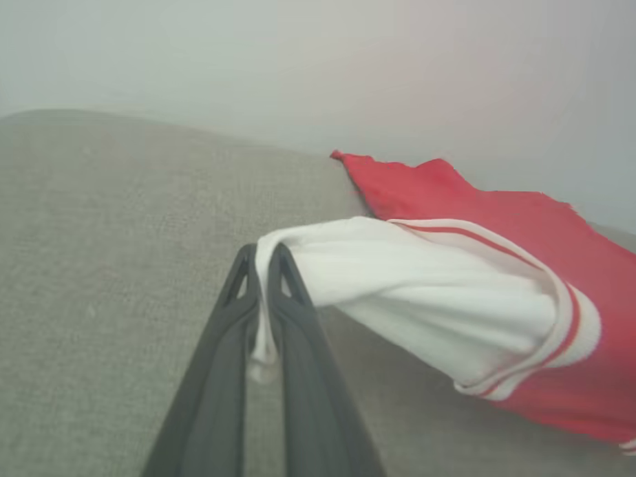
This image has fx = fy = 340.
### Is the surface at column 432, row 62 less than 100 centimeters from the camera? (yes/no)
Yes.

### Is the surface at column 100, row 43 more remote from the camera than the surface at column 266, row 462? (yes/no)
Yes.

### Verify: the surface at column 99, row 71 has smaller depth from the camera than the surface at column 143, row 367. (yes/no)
No.

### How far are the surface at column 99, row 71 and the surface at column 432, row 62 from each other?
52.4 centimeters.

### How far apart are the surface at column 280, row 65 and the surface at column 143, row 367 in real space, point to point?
47.2 centimeters.

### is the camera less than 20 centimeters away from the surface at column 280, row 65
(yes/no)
No.

